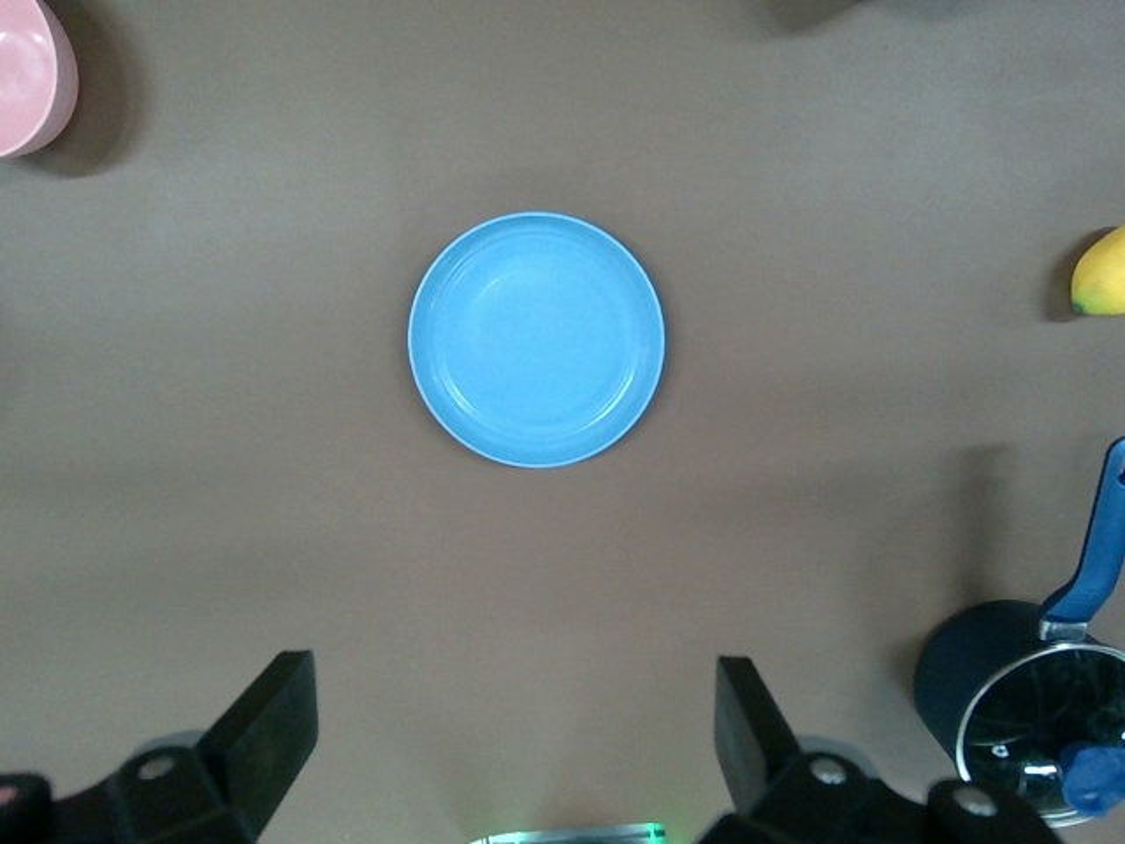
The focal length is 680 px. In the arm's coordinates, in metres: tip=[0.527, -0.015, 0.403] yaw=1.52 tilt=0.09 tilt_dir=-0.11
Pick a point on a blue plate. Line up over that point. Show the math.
Blue plate: at (537, 340)
Spot straight below the gripper: (551, 396)
Offset right in the picture ≈ -0.011 m
Offset up in the picture ≈ 0.045 m
Picture right, in the arm's axes = (cos(yaw), sin(yaw)) = (cos(1.52), sin(1.52)) = (0.051, 0.999)
Picture up, in the arm's axes = (-sin(yaw), cos(yaw)) = (-0.999, 0.051)
Move = offset right × picture right + offset up × picture up = -0.011 × (0.051, 0.999) + 0.045 × (-0.999, 0.051) = (-0.046, -0.009) m
New position = tip + move = (0.527, -0.015) + (-0.046, -0.009) = (0.481, -0.024) m
Length of the move = √((-0.046)² + (-0.009)²) = 0.047 m
Lined up already (within 0.02 m)? 0.047 ≥ 0.02, so no
